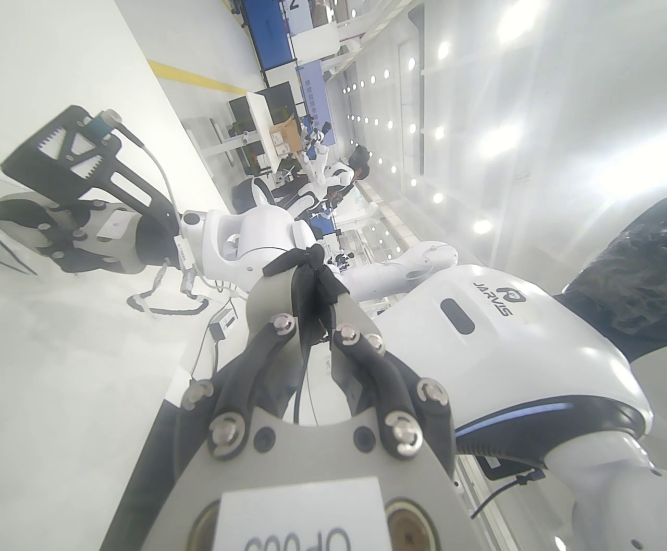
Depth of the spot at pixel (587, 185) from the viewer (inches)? I'd estimate 113.9in.
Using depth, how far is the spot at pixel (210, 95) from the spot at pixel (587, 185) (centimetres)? ~457.3cm
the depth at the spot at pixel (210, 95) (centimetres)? Looks like 245.1cm.
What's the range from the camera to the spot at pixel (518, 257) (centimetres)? Roughly 400.9cm from the viewpoint.
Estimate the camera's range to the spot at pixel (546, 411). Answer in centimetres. The spot at pixel (546, 411) sits about 26.4cm away.
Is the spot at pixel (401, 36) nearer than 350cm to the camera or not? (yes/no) No
